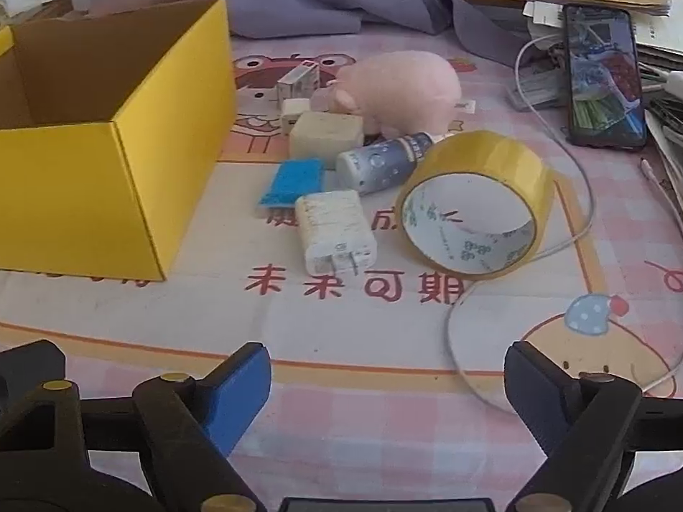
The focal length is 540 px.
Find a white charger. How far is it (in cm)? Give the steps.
Position in the image: (335, 230)
Endpoints: (301, 241), (371, 226)
Size in pixels = sqrt((371 - 301)^2 + (241 - 226)^2) = 72 px
True size ≈ 4.4 cm
Distance from the camera = focal length * true size / size in pixels = 540 * 4.4 / 72 = 33.0 cm
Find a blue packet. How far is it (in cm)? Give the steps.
Position in the image: (291, 184)
Endpoints: (269, 185), (323, 182)
Size in pixels = sqrt((323 - 269)^2 + (185 - 182)^2) = 54 px
True size ≈ 3.9 cm
Distance from the camera = focal length * true size / size in pixels = 540 * 3.9 / 54 = 39.0 cm
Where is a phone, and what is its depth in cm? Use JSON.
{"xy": [603, 73], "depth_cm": 47.7}
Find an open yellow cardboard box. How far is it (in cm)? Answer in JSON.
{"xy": [50, 156], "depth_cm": 26.1}
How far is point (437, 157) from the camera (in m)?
0.311
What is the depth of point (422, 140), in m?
0.401
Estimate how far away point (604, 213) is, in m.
0.392
